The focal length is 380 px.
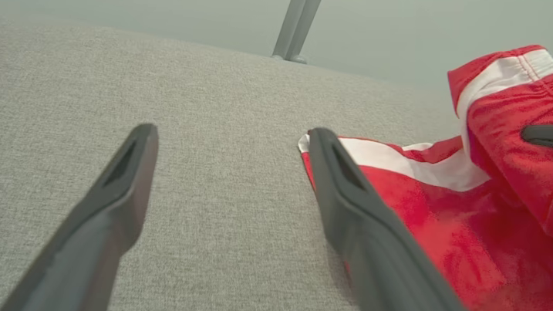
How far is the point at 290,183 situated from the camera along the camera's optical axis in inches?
11.13

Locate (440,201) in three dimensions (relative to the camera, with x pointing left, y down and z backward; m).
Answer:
(-0.119, 0.033, -0.303)

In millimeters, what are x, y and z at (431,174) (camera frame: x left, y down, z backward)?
(-119, 13, -316)

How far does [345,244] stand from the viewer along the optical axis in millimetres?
85

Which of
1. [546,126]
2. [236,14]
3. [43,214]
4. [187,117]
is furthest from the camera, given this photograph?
[236,14]

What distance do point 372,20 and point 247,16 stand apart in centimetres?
26.2

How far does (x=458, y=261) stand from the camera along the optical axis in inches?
10.57

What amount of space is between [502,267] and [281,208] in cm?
13.9

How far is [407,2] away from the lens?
0.777 meters

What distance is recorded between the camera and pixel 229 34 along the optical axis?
72.8cm

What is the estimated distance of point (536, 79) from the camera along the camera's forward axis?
250 millimetres

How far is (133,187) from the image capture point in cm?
7.7

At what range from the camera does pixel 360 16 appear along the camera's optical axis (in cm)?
77.6

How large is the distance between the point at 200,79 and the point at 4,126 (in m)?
0.179

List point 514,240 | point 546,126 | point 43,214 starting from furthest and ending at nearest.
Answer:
point 514,240
point 546,126
point 43,214

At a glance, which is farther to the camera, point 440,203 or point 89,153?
point 440,203

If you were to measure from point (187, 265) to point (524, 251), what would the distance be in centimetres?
20.5

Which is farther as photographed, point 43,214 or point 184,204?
point 184,204

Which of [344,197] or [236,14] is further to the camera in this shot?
[236,14]

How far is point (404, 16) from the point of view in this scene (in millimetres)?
796

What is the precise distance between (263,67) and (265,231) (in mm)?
245

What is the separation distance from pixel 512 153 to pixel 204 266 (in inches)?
7.50

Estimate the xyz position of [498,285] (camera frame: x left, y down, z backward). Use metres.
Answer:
(-0.132, 0.077, -0.252)
